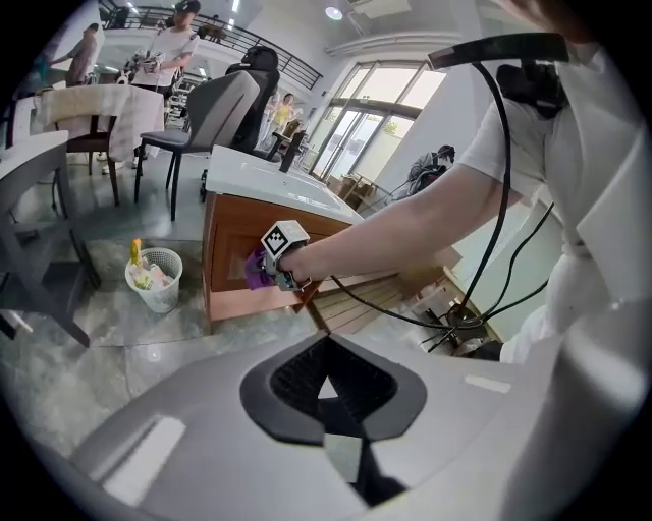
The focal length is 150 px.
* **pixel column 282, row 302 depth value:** 1122 mm
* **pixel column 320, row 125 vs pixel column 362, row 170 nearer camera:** pixel column 362, row 170
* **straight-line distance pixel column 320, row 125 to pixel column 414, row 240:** 7344 mm
